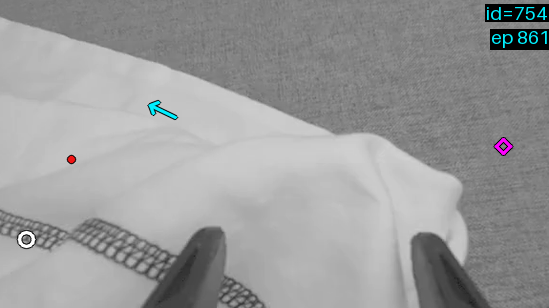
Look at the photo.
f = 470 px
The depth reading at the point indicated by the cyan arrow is 19 centimeters.
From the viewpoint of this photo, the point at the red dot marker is 16 centimeters away.
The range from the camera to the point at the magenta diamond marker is 15 centimeters.
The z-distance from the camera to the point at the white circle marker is 14 centimeters.
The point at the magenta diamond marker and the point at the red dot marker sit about 14 centimeters from each other.
